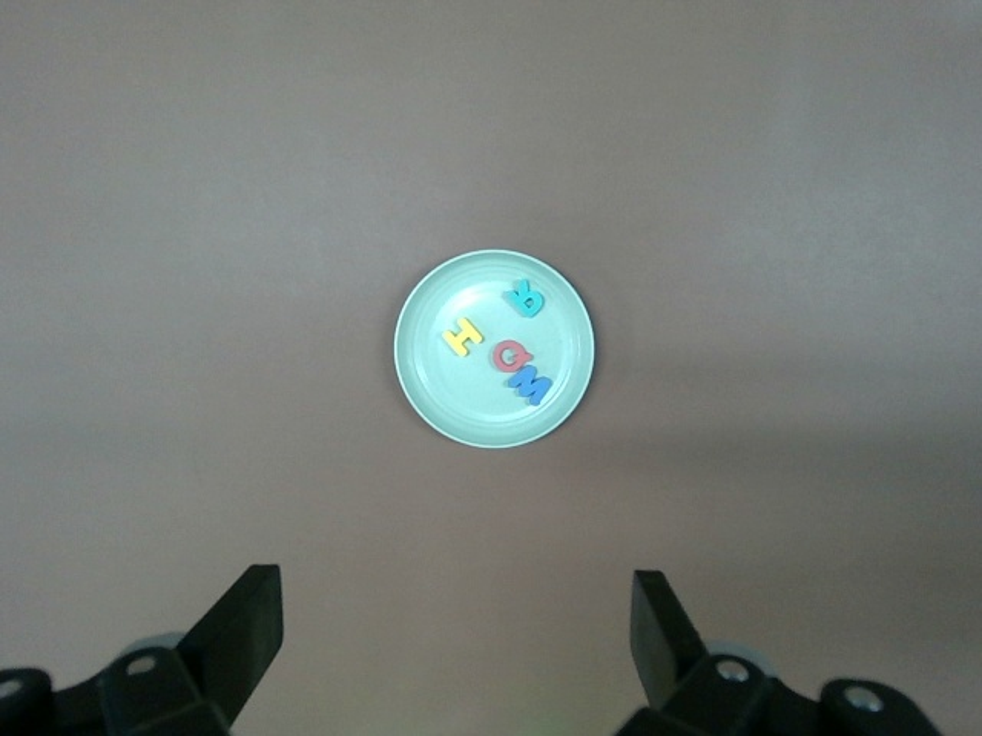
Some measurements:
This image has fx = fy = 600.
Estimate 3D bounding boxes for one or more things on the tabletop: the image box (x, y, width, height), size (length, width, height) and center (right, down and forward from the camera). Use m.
1. light green plate: [394, 250, 200, 198]; [0.195, 0.194, 0.020]; [0.003, -0.018, 0.609] m

